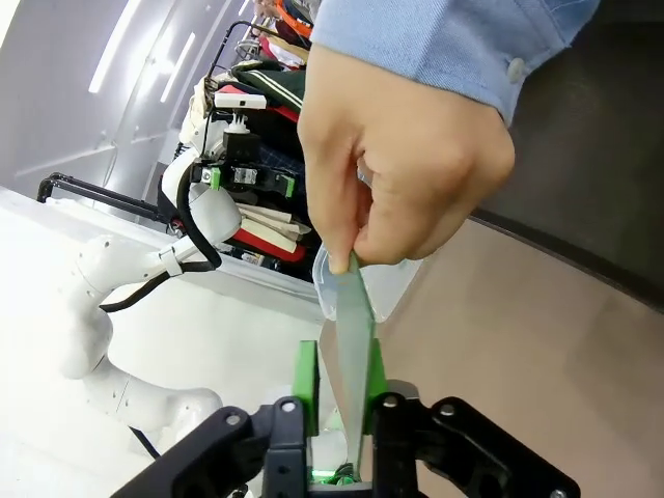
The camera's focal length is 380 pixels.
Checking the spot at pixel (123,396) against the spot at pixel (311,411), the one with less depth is the spot at pixel (311,411).
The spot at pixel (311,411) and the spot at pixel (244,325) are 68.6 inches apart.
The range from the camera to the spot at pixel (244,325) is 70.4 inches.
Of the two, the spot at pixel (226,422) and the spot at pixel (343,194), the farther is the spot at pixel (343,194).
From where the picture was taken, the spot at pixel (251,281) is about 77.4 inches away.
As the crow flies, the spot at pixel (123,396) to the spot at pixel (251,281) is 52.9 inches.
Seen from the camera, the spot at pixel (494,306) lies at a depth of 15.9 inches.
